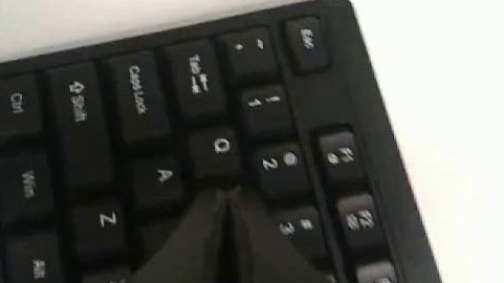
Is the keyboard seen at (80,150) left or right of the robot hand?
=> Left.
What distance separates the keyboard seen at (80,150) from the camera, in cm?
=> 15.7 cm.
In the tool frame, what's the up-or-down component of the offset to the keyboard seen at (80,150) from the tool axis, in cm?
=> Up: 0.7 cm.
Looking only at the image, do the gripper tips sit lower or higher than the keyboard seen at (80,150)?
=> Lower.
